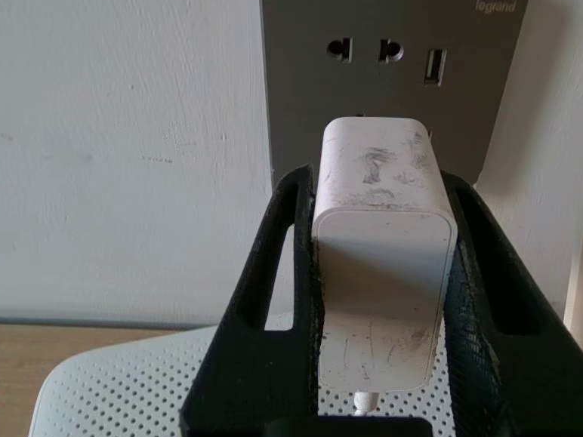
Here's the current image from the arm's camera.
Find the depth of the adapter at (380,229). Report lengths in cm.
Answer:
9.5cm
Tell me the distance from the camera to pixel (417,305). Report lengths in cm.
Answer:
10.5cm
Looking at this photo, what's the depth of pixel (139,172)? Report lengths in cm.
Answer:
22.5cm
Given pixel (547,218) and pixel (519,109), return the one closer to the camera.
Answer:
Pixel (519,109)
